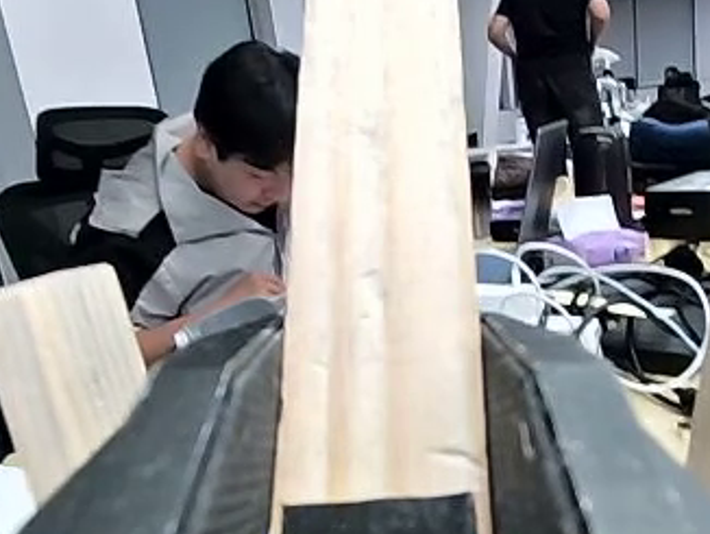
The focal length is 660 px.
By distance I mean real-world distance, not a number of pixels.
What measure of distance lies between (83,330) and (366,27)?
11.1 cm

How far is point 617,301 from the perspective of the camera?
2.118ft

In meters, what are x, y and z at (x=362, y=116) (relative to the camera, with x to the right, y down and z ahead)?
(0.001, -0.025, 0.111)

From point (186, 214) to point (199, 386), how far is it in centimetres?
107.6

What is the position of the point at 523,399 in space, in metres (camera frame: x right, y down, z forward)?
(0.018, 0.015, 0.071)

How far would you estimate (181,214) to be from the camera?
1110mm

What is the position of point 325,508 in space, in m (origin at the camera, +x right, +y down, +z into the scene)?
(-0.004, 0.031, 0.083)

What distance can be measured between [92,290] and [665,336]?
577 mm

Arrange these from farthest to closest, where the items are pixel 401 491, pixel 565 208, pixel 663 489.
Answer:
pixel 565 208
pixel 401 491
pixel 663 489

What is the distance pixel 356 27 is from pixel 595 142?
1.051 metres

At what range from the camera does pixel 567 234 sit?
1.016m

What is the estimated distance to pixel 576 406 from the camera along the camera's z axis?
67mm

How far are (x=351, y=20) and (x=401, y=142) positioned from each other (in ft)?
0.081

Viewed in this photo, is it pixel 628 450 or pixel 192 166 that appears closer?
pixel 628 450

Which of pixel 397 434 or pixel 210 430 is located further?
pixel 397 434

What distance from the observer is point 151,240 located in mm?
1091

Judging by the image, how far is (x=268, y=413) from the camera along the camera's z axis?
0.086m

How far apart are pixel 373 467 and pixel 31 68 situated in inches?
68.15

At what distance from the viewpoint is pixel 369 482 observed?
84 mm

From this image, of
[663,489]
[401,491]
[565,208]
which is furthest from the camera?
[565,208]

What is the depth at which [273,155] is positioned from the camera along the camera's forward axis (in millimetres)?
1015

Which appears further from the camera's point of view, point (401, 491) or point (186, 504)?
point (401, 491)

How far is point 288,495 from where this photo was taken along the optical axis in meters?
0.085
